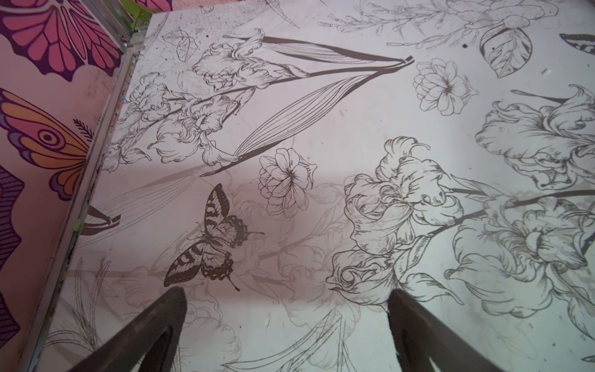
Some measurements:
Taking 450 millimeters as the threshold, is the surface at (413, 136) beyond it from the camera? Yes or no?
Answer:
no
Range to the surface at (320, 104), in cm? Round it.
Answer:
22
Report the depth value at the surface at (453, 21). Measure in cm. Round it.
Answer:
23
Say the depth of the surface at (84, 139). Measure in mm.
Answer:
285
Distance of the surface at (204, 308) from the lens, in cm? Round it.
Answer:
17
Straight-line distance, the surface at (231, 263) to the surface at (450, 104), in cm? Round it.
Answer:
25
